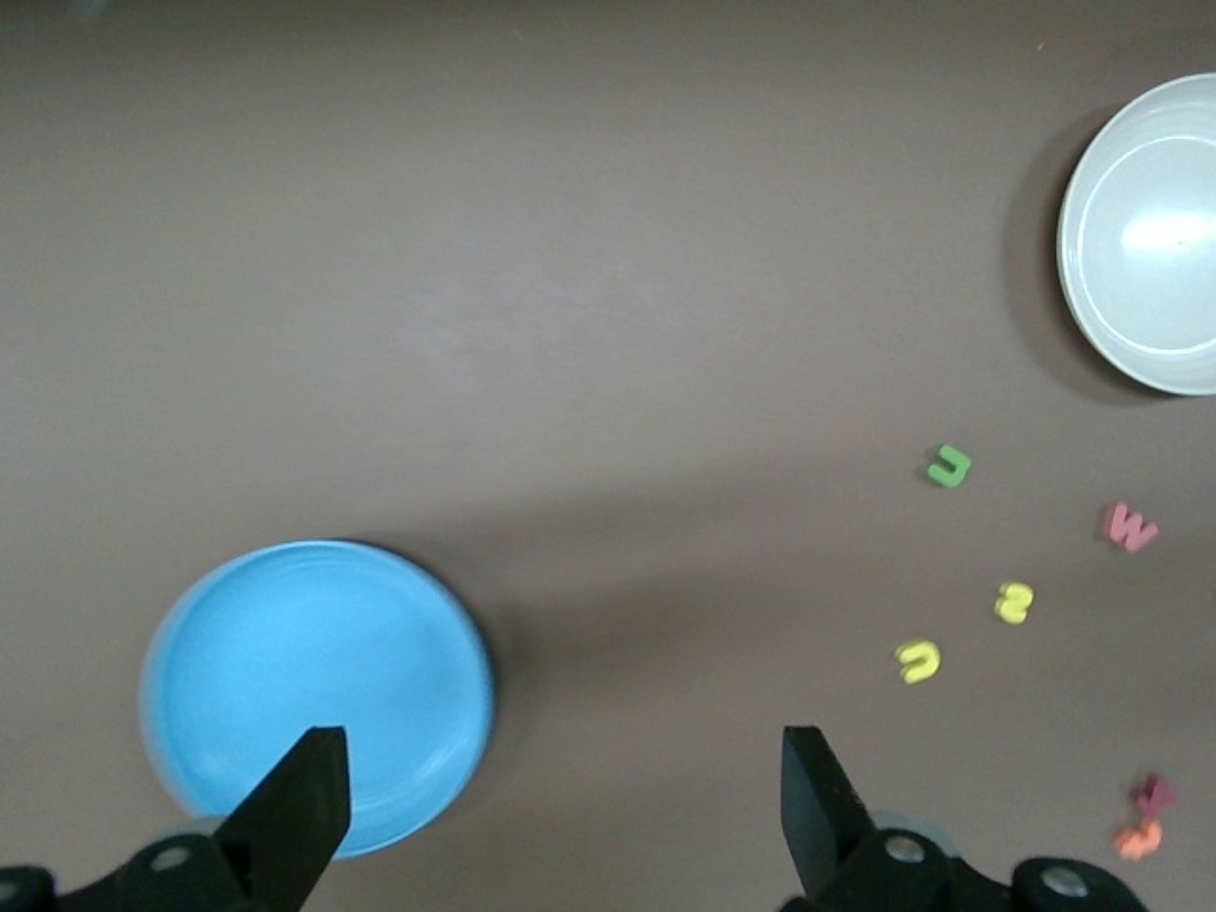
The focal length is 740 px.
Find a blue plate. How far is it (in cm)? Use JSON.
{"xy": [306, 635], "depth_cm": 45.3}
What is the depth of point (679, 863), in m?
0.493
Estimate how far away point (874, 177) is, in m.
0.463
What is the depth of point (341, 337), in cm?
44.6
